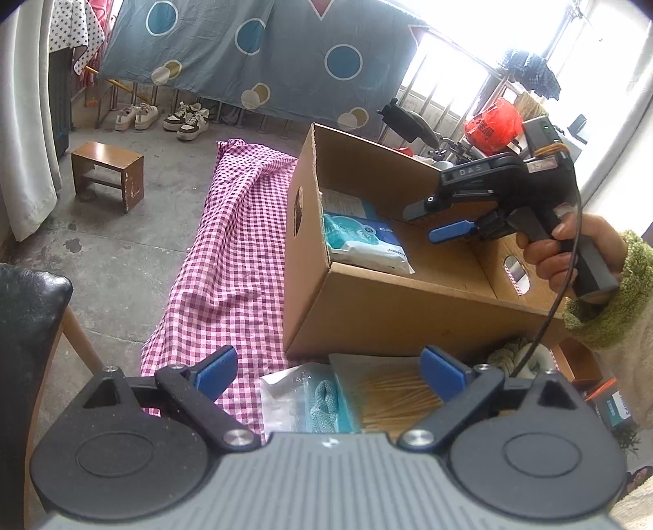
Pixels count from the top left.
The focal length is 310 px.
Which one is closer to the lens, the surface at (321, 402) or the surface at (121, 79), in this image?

That would be the surface at (321, 402).

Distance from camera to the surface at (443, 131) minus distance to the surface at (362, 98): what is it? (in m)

Looks like 0.23 m.

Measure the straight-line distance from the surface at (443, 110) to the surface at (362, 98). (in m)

Estimated: 0.56 m.

